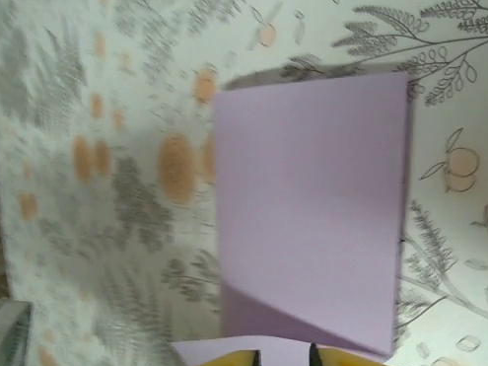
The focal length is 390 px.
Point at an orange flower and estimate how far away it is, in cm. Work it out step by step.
Pixel: (176, 173)
Opposite edges: (176, 134), (176, 203)
Apparent span = 203 - 134 = 69 px
Real span ≈ 4.0 cm
Distance from the camera = focal length · real span / apparent span = 390 · 4.0 / 69 = 22.6 cm
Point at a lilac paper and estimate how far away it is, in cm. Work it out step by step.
Pixel: (311, 156)
Opposite edges: (311, 82), (311, 340)
Apparent span = 340 - 82 = 258 px
Real span ≈ 10.9 cm
Distance from the camera = focal length · real span / apparent span = 390 · 10.9 / 258 = 16.5 cm
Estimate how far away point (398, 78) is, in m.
0.13
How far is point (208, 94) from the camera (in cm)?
19.6
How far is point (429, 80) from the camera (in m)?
0.12
